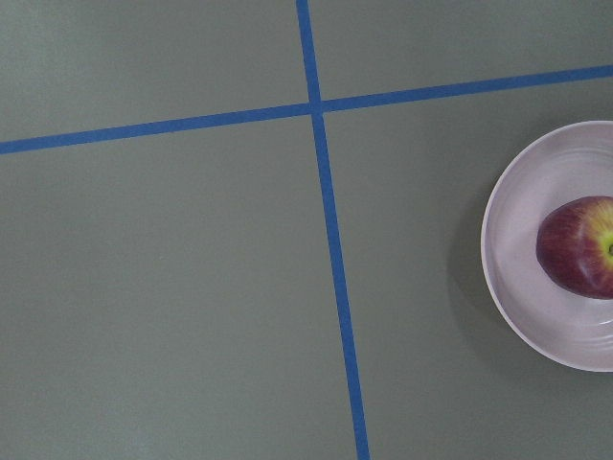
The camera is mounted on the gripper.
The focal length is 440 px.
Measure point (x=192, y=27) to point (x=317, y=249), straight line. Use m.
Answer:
0.216
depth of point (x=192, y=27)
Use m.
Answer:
0.377
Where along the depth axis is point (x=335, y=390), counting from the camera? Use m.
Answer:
0.372
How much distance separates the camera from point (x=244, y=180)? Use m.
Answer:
0.374
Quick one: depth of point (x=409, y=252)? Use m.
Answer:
0.375
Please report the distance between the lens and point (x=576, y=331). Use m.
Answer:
0.367
